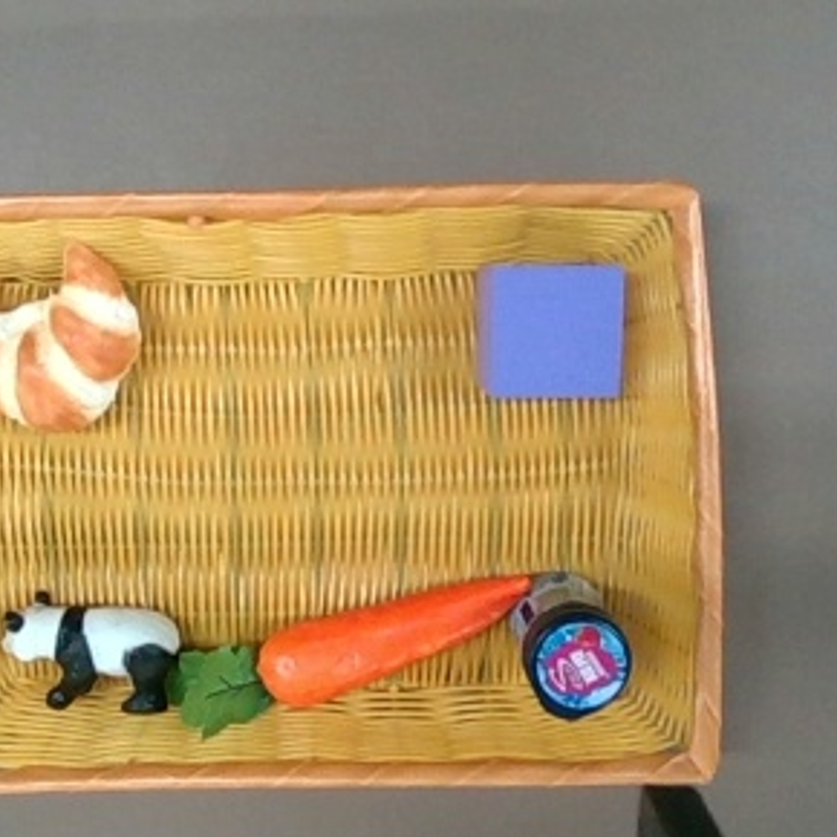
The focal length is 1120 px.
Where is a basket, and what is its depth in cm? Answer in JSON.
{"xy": [301, 457], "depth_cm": 57.8}
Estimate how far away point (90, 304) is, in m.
0.528
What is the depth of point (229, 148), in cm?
56.8
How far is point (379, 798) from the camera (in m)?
0.599
